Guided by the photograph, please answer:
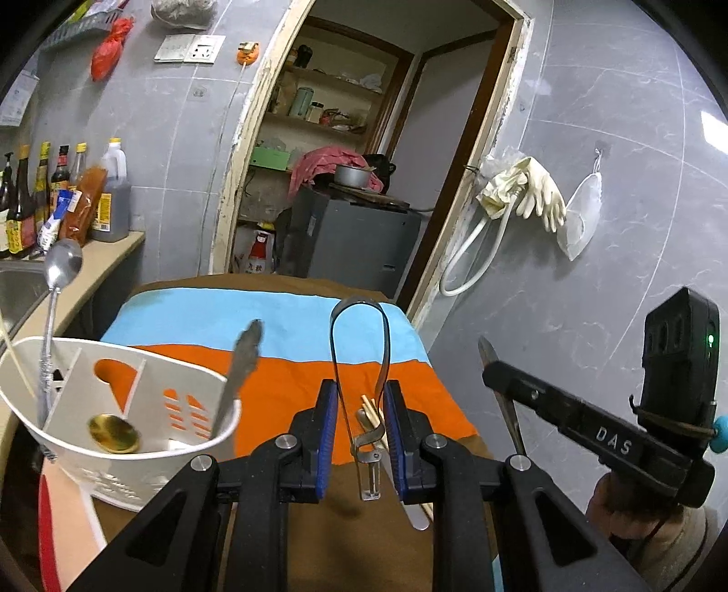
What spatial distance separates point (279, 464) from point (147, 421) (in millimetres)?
142

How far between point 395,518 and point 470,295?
884mm

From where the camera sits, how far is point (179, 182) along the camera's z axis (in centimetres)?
53.4

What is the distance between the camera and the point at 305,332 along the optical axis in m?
0.421

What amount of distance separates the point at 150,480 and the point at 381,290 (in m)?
1.347

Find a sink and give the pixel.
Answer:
[18,292]

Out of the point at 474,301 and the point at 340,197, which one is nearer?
the point at 474,301

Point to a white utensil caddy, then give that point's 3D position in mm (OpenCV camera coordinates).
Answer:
(137,456), at (-104, 65, 87)

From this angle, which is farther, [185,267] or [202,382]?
[185,267]

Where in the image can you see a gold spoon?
(114, 433)

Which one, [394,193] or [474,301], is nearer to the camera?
[474,301]

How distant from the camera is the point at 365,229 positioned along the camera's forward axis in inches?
46.62

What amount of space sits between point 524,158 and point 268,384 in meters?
0.884

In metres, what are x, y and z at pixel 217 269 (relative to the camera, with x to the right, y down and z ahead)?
(-0.403, -0.135, 0.712)

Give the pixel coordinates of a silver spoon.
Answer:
[64, 269]

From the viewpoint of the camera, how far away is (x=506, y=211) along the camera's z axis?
71.1cm

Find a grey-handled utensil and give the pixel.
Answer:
(246, 355)

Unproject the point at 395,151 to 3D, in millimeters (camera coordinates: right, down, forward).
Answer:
(239, -1103, 1628)

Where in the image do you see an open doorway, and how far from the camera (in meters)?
(355, 182), 1.332 meters

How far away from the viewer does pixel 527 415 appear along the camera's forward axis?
70.0 cm

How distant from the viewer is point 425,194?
4.310 feet

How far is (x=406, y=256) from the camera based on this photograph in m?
1.363

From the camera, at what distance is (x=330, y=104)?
5.172 feet
